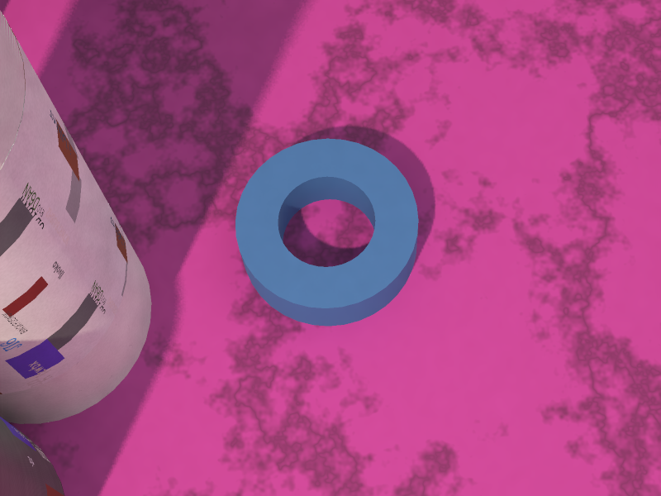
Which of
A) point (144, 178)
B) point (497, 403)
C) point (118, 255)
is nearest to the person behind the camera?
point (118, 255)

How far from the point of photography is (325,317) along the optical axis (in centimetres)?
38.7

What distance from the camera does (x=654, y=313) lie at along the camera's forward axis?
1.287ft

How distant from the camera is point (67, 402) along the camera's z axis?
37.5cm

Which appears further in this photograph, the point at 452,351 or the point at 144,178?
the point at 144,178

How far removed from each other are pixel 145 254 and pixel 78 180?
4.10 inches

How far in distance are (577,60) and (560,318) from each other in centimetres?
9.8

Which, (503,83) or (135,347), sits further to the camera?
(503,83)

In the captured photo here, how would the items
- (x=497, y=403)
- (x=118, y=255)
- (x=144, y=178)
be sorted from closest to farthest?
(x=118, y=255) < (x=497, y=403) < (x=144, y=178)

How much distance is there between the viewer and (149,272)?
0.406 m

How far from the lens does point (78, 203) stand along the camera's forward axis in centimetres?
30.6

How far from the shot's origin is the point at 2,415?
379 millimetres

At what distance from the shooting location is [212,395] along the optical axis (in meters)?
0.389

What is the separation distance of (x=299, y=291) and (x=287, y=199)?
33 mm

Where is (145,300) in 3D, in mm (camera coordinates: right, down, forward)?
(-61, 17, 392)

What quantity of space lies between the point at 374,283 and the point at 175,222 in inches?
3.05

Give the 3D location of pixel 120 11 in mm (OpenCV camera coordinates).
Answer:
(-79, -88, 444)

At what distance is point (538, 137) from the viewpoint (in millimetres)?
417

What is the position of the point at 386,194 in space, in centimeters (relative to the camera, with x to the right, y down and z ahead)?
(1.8, -1.8, 39.1)

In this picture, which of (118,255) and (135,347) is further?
(135,347)

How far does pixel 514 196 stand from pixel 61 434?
0.564ft

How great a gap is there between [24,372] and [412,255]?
5.07 inches

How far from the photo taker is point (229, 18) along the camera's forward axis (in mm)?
441
